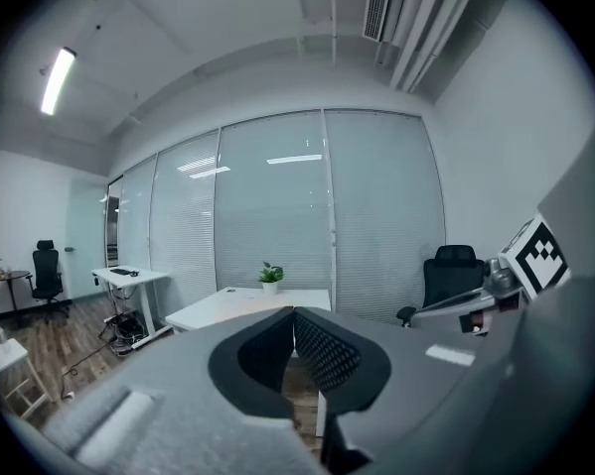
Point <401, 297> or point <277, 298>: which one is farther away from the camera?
point <401, 297>
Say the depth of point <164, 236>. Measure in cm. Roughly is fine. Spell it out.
one hundred forty-two centimetres
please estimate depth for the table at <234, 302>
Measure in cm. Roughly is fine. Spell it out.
eighty-three centimetres
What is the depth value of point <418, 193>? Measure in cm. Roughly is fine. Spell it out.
one hundred twelve centimetres
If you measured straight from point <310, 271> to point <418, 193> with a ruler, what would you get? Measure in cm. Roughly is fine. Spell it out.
one hundred twenty-one centimetres
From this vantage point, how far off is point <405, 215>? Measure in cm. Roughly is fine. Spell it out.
one hundred fourteen centimetres
